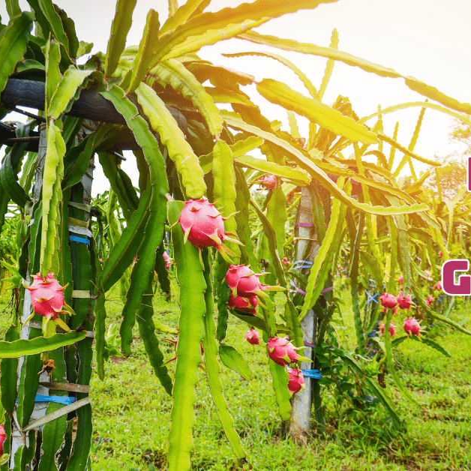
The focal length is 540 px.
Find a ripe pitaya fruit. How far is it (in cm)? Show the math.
Location: (47, 301)
Opposite edges: (40, 274), (53, 331)
Size in pixels = √((53 − 40)² + (331 − 274)²) = 58 px
Actual size ≈ 12.0 cm
Depth = focal length × actual size / size in pixels = 540 × 12.0 / 58 = 111.7 cm
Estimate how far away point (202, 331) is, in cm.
108.4
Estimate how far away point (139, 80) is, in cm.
121.4
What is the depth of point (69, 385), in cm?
146.4
